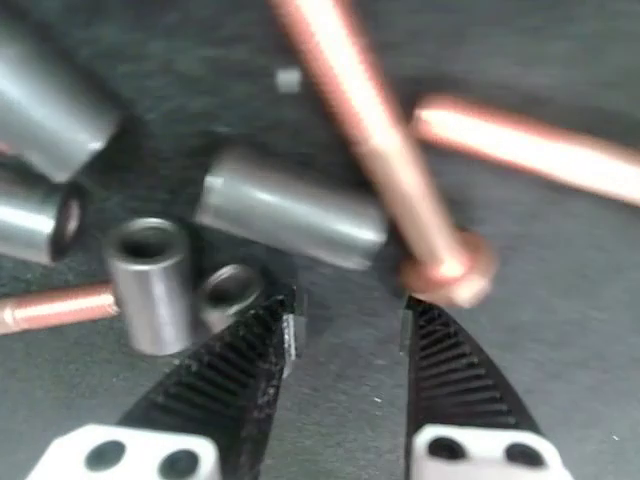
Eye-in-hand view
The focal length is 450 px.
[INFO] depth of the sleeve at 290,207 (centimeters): 8.8
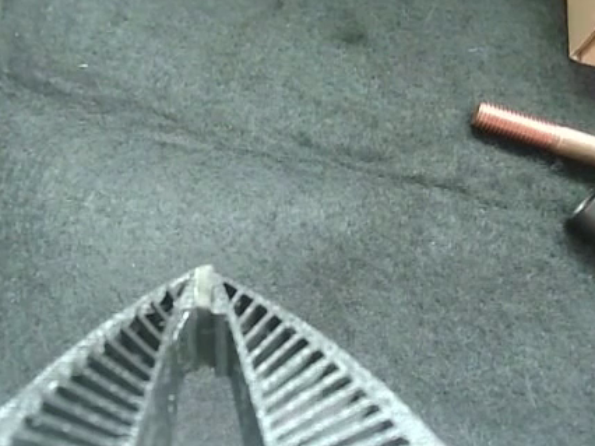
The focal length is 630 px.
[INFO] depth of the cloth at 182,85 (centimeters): 19.9
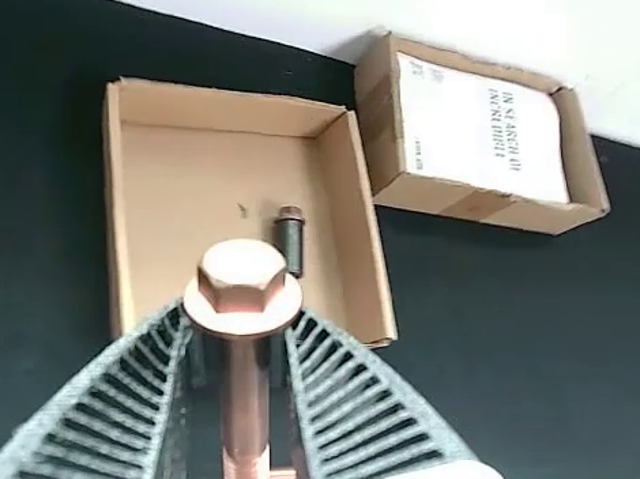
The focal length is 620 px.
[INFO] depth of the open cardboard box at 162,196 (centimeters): 43.3
